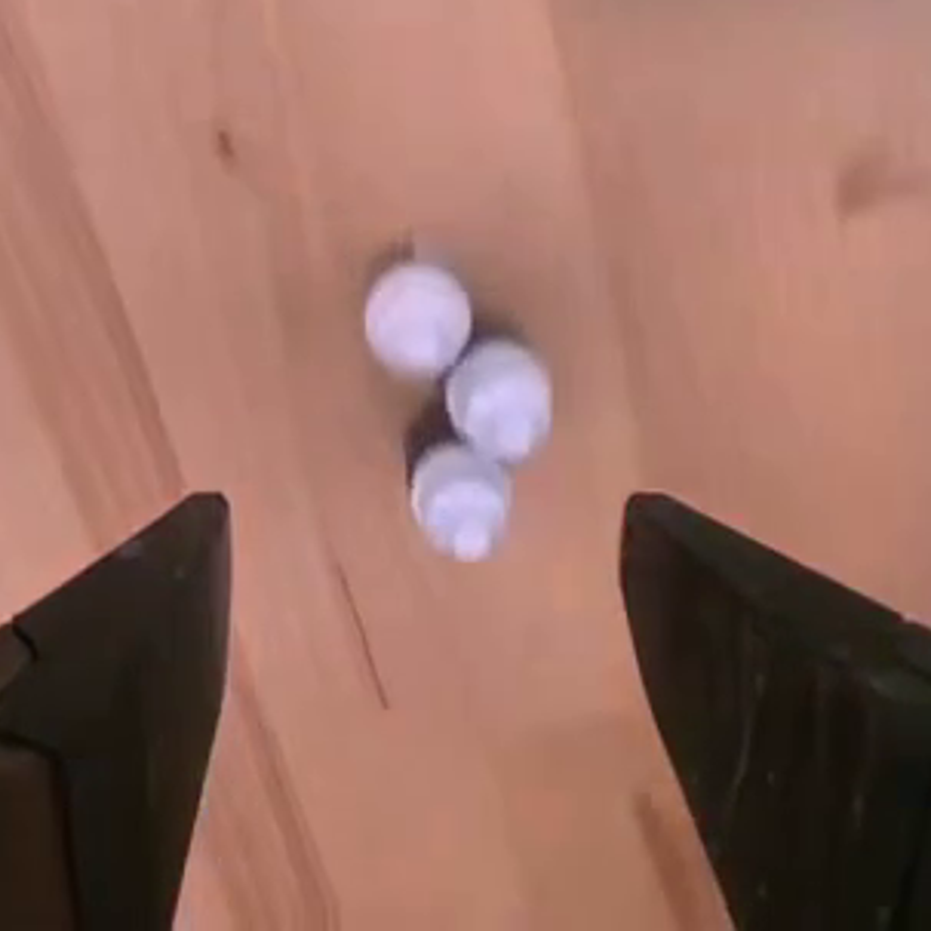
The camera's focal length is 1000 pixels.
Is the white cap at pixel (x=462, y=490) more than 4 cm in width? Yes or no?
=> No
